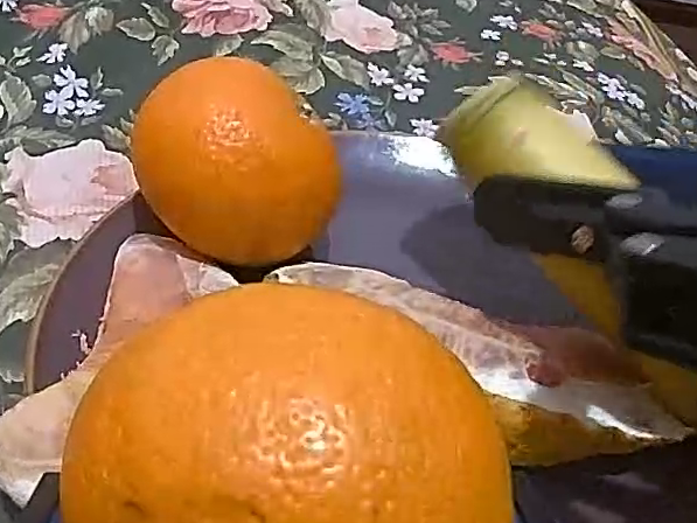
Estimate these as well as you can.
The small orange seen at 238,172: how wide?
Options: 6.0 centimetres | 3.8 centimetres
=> 6.0 centimetres
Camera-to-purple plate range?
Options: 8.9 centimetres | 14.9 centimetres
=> 14.9 centimetres
